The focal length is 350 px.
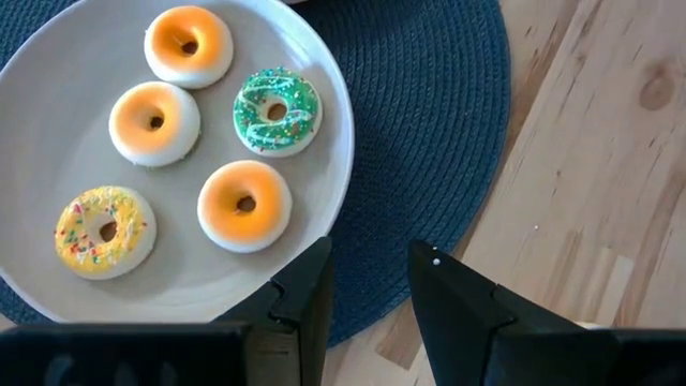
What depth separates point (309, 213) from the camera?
186 millimetres

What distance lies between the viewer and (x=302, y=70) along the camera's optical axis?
20.1 cm

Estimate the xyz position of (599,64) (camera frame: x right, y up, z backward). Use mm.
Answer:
(163, 85, -220)

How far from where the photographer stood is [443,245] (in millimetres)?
197

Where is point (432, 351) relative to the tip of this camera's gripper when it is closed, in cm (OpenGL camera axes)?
(1.1, -1.9, 2.4)

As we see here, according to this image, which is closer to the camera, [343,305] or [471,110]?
[343,305]

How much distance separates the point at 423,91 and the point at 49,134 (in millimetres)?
224

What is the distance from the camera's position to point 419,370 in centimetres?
18.6

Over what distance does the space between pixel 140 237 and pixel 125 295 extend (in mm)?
30

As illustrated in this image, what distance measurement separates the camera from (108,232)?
0.18 metres

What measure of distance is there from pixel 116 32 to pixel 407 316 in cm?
23.8

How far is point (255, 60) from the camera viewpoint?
0.684 ft

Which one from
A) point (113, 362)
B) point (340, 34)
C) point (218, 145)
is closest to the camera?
point (113, 362)

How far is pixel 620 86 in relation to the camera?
21.7 centimetres

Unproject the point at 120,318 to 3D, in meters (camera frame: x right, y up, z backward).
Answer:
(-0.110, -0.060, -0.168)

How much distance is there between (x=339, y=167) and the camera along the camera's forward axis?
0.599ft

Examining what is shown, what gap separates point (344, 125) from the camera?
181 millimetres

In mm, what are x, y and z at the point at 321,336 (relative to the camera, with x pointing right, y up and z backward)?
(-6, -33, -83)

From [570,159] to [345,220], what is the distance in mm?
141

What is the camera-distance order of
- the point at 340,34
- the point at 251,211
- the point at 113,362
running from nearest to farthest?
the point at 113,362 < the point at 251,211 < the point at 340,34

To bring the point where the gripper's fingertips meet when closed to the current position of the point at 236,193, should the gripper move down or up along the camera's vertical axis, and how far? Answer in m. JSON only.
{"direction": "up", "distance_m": 0.021}

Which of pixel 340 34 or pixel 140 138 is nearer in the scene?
pixel 140 138

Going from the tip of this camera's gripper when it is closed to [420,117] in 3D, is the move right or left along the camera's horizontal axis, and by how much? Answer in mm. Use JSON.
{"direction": "right", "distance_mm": 36}

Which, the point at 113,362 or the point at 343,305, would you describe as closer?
the point at 113,362

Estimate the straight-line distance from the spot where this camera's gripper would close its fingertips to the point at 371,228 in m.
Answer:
0.09

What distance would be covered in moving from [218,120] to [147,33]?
6.1cm

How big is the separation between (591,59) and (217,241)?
0.25m
